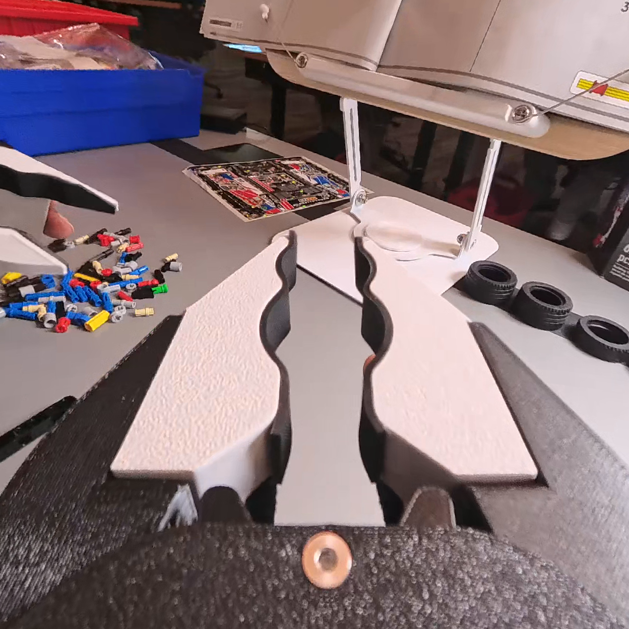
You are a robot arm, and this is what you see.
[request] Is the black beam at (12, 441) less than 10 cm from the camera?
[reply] no
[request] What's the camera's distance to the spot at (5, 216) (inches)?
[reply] The spot at (5, 216) sits about 9.7 in away.
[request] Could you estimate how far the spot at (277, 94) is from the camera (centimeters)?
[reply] It's roughly 232.9 cm from the lens.
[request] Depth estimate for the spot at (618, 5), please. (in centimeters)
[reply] About 21.4 cm.
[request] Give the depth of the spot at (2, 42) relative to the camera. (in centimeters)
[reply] I'd estimate 56.3 cm.
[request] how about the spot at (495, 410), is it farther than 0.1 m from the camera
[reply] no
